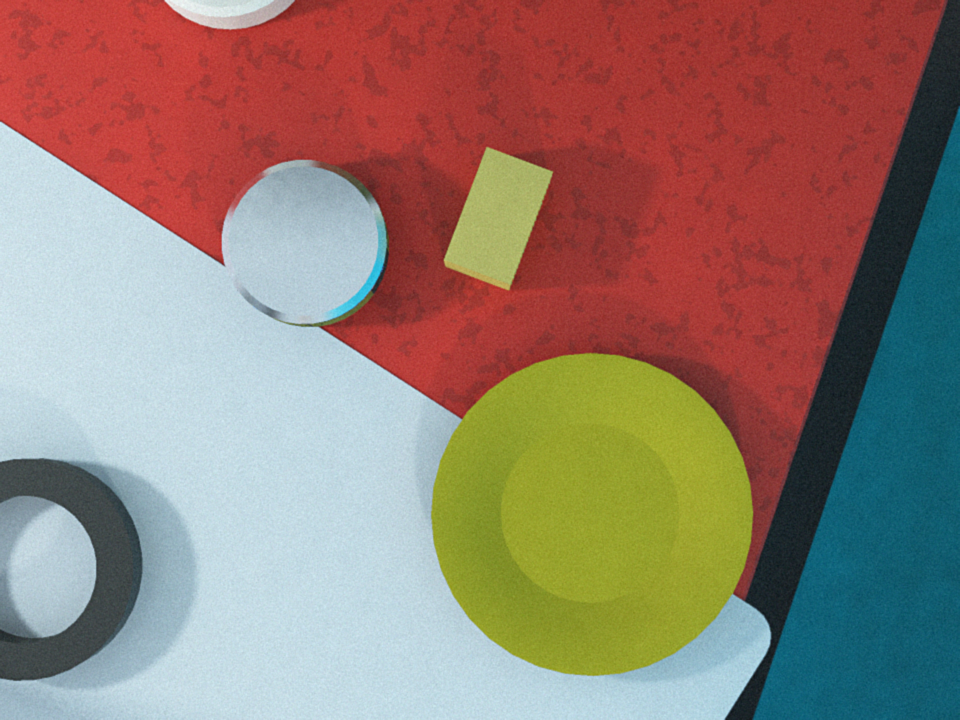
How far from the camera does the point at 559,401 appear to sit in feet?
2.907

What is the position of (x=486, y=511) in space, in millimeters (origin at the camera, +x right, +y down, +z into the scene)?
(3, 80, 887)

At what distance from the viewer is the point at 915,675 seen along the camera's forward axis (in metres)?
1.246

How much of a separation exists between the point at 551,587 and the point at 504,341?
13.3 centimetres

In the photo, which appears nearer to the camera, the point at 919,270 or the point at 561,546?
the point at 561,546

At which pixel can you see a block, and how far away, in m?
(497, 218), 0.866 m

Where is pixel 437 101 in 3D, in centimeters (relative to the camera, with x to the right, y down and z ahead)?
(-2.3, -13.9, 90.5)

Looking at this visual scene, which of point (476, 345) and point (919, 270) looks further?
point (919, 270)

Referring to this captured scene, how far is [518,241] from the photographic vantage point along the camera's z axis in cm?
86.6

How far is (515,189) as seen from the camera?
2.843 feet

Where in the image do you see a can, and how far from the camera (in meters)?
[305,243], 0.865 meters

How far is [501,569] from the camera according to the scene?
34.84 inches

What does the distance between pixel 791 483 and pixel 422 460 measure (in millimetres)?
924

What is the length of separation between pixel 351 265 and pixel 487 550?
6.50 inches

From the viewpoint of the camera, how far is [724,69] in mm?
906

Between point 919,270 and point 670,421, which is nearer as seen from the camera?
point 670,421

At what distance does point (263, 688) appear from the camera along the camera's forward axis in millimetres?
890

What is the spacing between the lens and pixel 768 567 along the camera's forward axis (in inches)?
68.60

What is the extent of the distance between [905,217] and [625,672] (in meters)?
1.008
